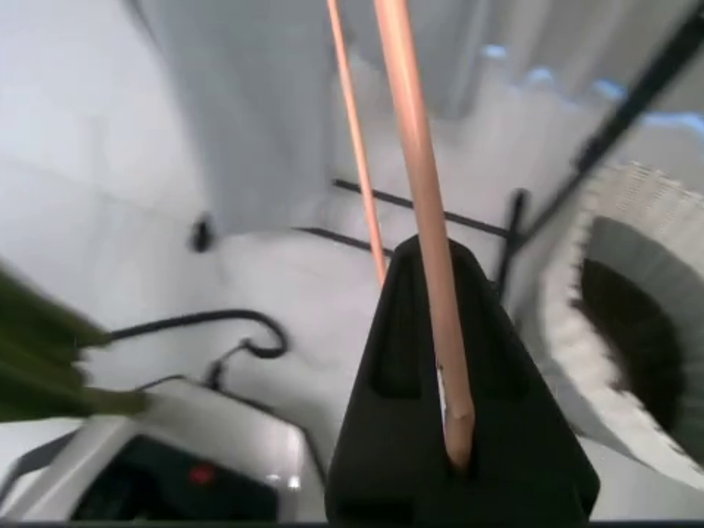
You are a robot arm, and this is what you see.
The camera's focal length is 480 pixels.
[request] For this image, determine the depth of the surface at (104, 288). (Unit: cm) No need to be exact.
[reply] It's roughly 116 cm from the lens.
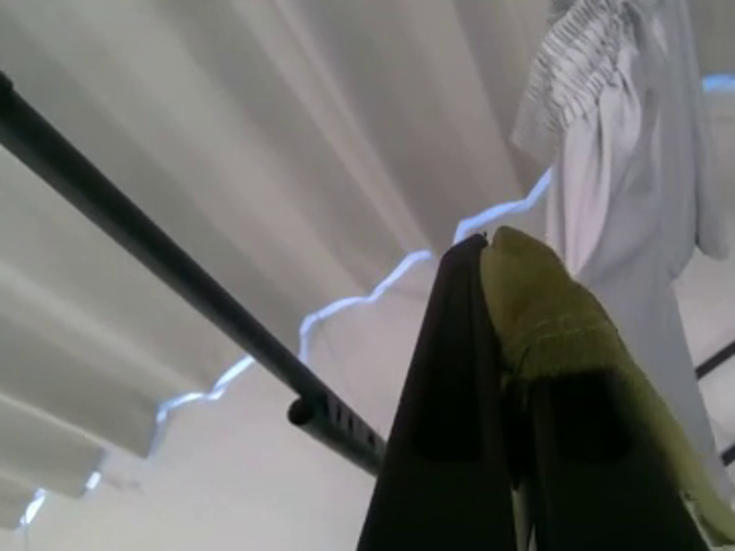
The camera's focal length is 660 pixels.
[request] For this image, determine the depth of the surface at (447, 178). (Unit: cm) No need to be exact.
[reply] It's roughly 136 cm from the lens.
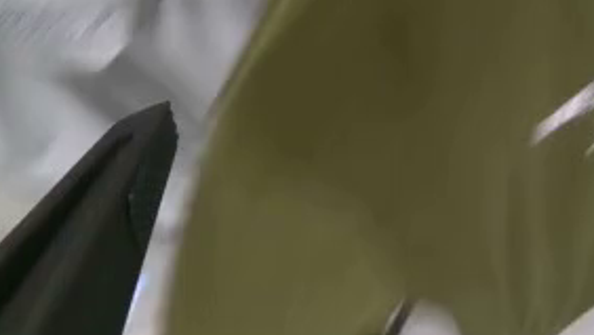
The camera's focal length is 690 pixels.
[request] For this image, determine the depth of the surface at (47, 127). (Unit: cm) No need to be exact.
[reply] It's roughly 57 cm from the lens.
